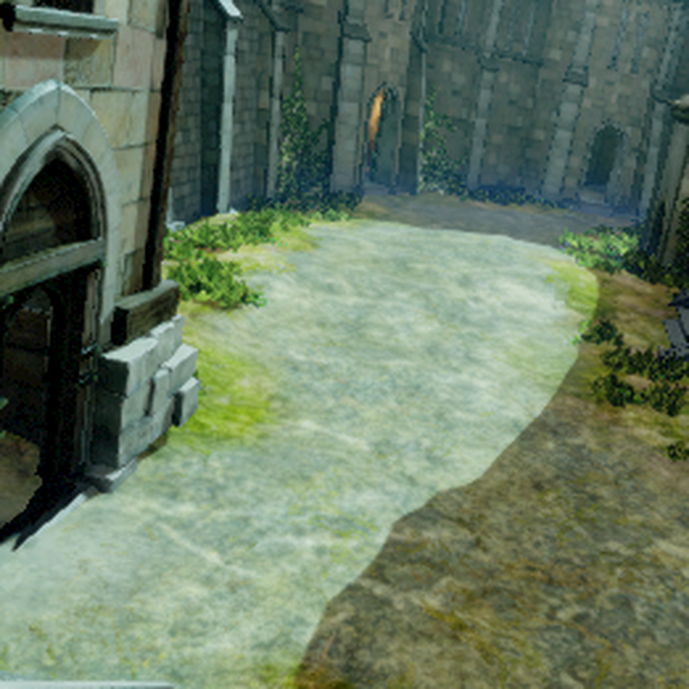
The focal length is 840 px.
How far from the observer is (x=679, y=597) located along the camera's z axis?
903cm

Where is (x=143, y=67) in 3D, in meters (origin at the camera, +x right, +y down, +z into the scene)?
(-1.98, -2.87, 8.98)

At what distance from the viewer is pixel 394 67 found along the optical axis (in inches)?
1164

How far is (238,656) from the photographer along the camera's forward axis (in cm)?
770

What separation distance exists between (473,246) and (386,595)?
15.2 m

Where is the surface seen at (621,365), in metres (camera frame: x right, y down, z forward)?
(5.30, 0.39, 15.47)

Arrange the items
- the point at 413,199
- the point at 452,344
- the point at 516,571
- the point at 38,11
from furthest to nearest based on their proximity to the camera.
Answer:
the point at 413,199, the point at 452,344, the point at 516,571, the point at 38,11

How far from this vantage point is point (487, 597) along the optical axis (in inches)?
344

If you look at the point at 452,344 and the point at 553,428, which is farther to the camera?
the point at 452,344

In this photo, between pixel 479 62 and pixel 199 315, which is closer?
pixel 199 315

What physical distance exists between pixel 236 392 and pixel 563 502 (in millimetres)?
4854

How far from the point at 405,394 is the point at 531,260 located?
1006cm

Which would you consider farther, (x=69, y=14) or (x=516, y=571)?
(x=516, y=571)

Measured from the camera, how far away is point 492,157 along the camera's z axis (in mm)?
35441

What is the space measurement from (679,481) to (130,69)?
907 centimetres

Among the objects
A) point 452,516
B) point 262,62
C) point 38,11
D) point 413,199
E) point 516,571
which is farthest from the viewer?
point 413,199

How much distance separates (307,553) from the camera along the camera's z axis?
30.1 feet

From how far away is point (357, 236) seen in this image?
71.1 ft

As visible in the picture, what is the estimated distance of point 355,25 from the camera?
1079 inches

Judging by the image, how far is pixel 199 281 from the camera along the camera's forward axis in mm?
15444

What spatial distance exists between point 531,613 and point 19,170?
6.21 m

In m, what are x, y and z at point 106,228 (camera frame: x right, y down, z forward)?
(-2.25, -1.19, 8.86)

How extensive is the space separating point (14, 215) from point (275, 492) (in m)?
4.28
